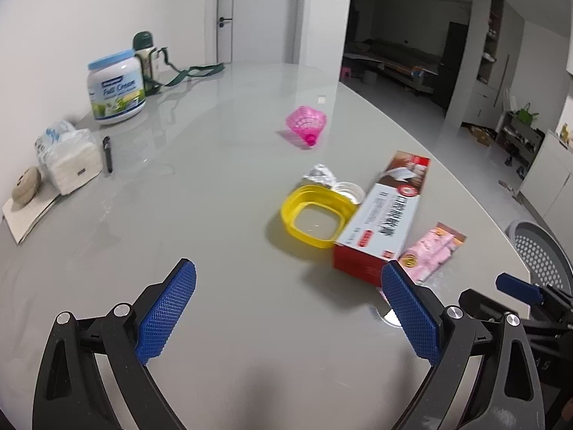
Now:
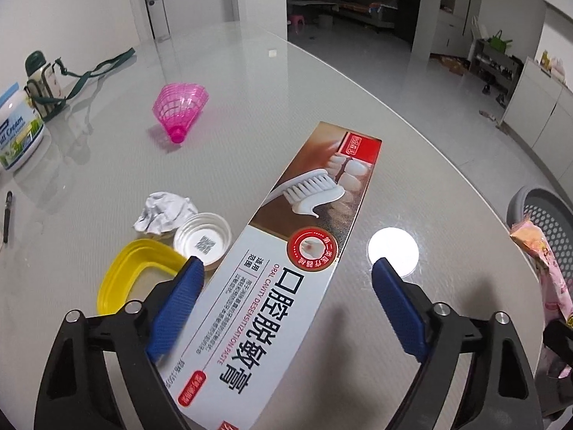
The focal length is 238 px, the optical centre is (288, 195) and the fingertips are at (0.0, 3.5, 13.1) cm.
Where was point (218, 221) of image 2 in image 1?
[351, 188]
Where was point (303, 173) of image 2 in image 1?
[395, 168]
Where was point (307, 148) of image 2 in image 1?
[395, 159]
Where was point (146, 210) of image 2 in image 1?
[313, 171]
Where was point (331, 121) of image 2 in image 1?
[402, 150]
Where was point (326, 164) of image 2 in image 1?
[405, 166]
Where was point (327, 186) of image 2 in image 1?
[408, 172]
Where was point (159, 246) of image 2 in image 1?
[326, 191]
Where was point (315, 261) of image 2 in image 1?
[410, 194]
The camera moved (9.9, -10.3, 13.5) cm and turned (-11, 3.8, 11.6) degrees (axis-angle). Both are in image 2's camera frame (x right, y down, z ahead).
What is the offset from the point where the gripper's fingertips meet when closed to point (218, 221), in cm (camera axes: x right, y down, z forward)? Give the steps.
In image 1: (351, 188)
Lens distortion: small
Corrected for the turn = (351, 188) rotated by (11, -3.8, -11.6) degrees = (329, 131)
Disparity in x = 329 − 218 = 111 px
Pixels from centre = 329 − 288 = 41 px
Depth = (focal length × move right − pixels from centre × move ahead) ÷ disparity = (238 × 9.9 − 41 × 13.5) ÷ 111 = (2356.2 − 553.5) ÷ 111 = 1802.7 ÷ 111 = 16.2 cm
Right of the camera ≈ -5.0 cm
Down from the camera ≈ 1.8 cm
From the fingertips = (right, down, depth) − fingertips = (-5.0, 1.8, 16.2) − (0.0, 3.5, 13.1) = (-5.0, -1.7, 3.1) cm
Would closing now pinch that exact spot? no
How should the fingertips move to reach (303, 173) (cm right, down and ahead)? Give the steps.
In image 1: (395, 168)
Lens distortion: too large to triangulate
Depth ≈ 14.7 cm
Right of the camera = (x − centre x) × depth ÷ focal length = (303 − 288) × 14.7 ÷ 238 = 0.9 cm
Down from the camera = (y − centre y) × depth ÷ focal length = (173 − 195) × 14.7 ÷ 238 = -1.4 cm
From the fingertips = (right, down, depth) − fingertips = (0.9, -1.4, 14.7) − (0.0, 3.5, 13.1) = (0.9, -4.9, 1.6) cm
Would closing now pinch that exact spot? no
